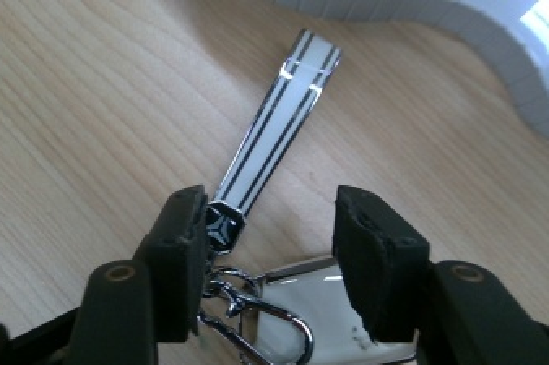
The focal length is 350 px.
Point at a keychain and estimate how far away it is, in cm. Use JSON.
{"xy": [257, 309], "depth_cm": 12.6}
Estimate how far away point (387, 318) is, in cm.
7.5
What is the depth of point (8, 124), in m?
0.139
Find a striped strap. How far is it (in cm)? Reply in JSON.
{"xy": [281, 122], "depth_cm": 12.6}
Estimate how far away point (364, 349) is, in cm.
12.2
